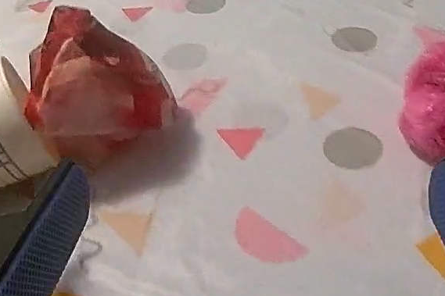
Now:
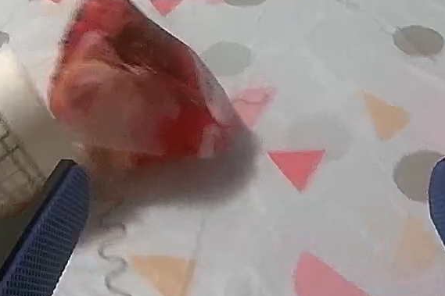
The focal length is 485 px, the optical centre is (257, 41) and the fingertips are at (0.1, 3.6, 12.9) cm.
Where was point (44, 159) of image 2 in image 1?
[26, 151]
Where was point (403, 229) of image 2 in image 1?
[330, 189]
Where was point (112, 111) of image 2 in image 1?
[86, 103]
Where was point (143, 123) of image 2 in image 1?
[112, 112]
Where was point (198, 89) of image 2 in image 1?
[160, 83]
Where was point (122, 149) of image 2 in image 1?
[95, 134]
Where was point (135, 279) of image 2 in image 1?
[104, 231]
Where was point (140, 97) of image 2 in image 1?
[111, 91]
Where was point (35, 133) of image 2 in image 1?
[16, 125]
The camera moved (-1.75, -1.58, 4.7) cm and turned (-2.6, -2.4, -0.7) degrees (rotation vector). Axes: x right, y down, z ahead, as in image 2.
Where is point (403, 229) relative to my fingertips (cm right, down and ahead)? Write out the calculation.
In image 1: (330, 189)
Lens distortion: too large to triangulate
Estimated depth ≈ 19.0 cm
Right of the camera ≈ 6.3 cm
Down from the camera ≈ 8.1 cm
From the fingertips = (right, down, depth) − fingertips = (6.3, 8.1, 19.0) − (0.1, 3.6, 12.9) = (6.2, 4.5, 6.1) cm
Is that point where the fingertips would close? no
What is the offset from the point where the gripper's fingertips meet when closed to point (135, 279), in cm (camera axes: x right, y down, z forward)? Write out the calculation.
In image 1: (104, 231)
Lens distortion: too large to triangulate
Estimated depth ≈ 18.0 cm
Right of the camera ≈ -5.1 cm
Down from the camera ≈ 10.0 cm
From the fingertips = (right, down, depth) − fingertips = (-5.1, 10.0, 18.0) − (0.1, 3.6, 12.9) = (-5.2, 6.4, 5.1) cm
Is that point where the fingertips would close? no
